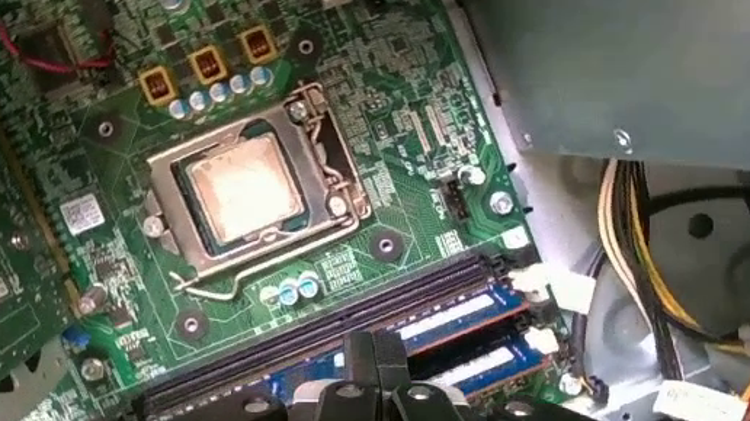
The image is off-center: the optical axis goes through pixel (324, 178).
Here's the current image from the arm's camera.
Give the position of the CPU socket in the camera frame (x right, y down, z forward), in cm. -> (-2.1, 0.4, 19.7)
